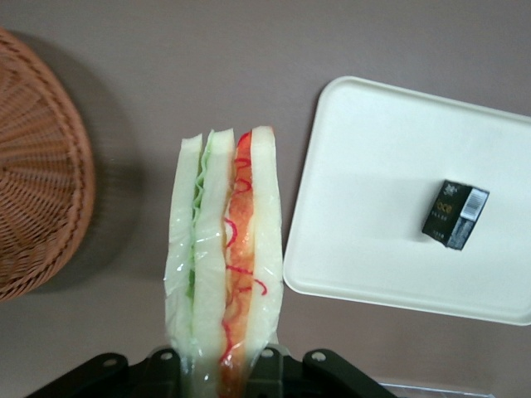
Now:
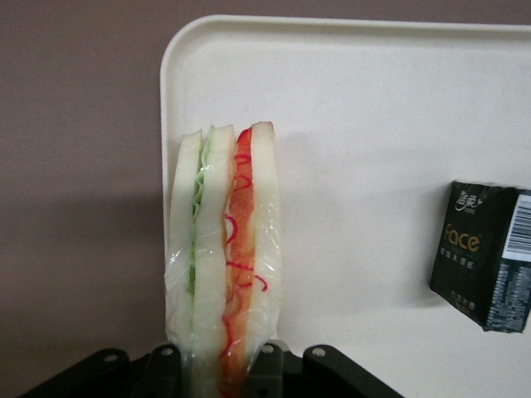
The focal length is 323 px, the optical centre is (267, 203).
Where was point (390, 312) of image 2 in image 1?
[399, 240]
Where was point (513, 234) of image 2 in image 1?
[467, 206]
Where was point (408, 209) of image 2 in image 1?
[420, 189]
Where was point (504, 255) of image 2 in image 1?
[460, 215]
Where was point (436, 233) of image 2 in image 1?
[431, 204]
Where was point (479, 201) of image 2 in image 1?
[456, 190]
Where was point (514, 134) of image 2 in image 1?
[479, 160]
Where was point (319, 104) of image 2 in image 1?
[389, 128]
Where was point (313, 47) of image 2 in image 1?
[392, 99]
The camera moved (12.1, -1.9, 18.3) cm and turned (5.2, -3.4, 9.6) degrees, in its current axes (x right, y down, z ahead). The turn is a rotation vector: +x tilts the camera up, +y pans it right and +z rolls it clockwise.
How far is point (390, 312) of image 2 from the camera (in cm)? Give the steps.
Match in image 1: (399, 240)
Lens distortion: small
With the camera's turn undone = (399, 240) rotated by (-5.2, 3.4, -9.6) degrees = (431, 246)
Parallax in y = 246 - 312 = -66 px
Pixels from centre = 246 - 203 = 43 px
Depth = (focal length · move down - pixels from centre · move ahead) / parallax = (323 · (-1.9) - 43 · 18.3) / (-66) = (-613.7 - 786.9) / (-66) = -1400.6 / (-66) = 21.2 cm
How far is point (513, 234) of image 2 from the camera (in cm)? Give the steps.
Match in image 1: (467, 206)
Lens distortion: small
With the camera's turn undone = (467, 206) rotated by (-5.2, 3.4, -9.6) degrees = (495, 200)
Parallax in y = 200 - 234 = -34 px
Pixels from centre = 200 - 203 = -3 px
Depth = (focal length · move down - pixels from centre · move ahead) / parallax = (323 · (-1.9) - (-3) · 18.3) / (-34) = (-613.7 - (-54.9)) / (-34) = -558.8 / (-34) = 16.4 cm
